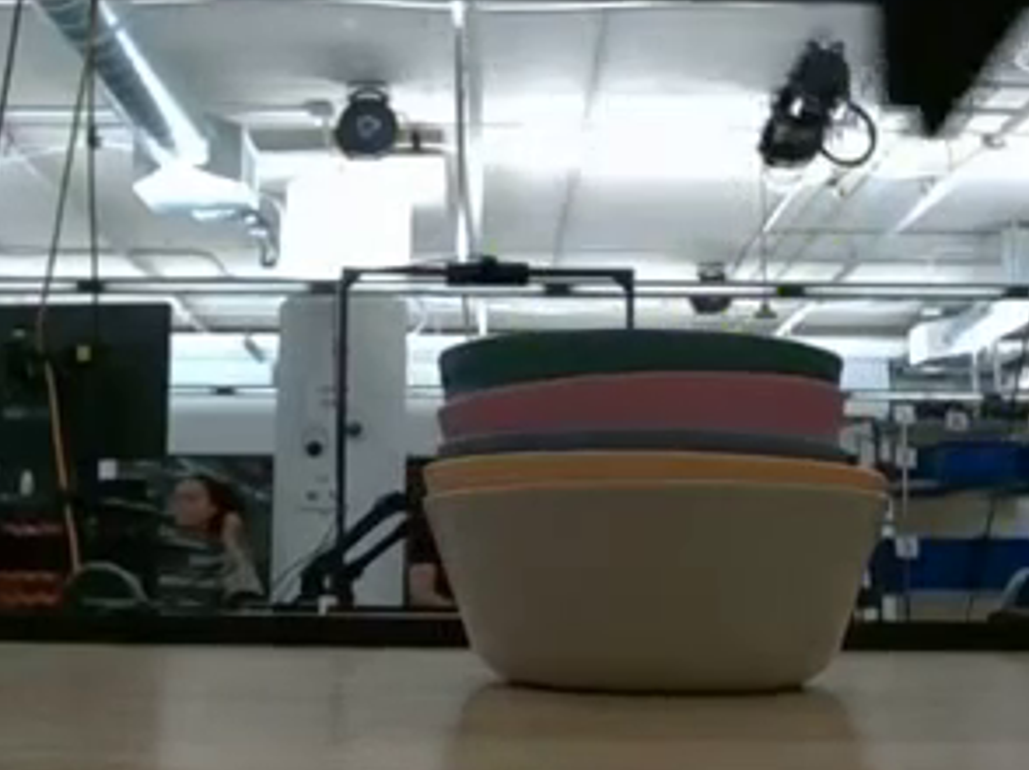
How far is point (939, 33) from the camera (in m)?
0.293
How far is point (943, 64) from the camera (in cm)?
32.9
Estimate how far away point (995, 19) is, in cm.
32.4
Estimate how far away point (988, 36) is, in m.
0.325
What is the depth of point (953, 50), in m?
0.329
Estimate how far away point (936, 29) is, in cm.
29.3
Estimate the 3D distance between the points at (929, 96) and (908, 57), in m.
0.036
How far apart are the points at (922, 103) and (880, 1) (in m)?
0.044
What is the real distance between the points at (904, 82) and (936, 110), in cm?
3.5
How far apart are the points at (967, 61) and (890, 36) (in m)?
0.041
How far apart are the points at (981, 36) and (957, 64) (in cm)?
1.0
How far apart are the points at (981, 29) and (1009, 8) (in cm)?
0.9
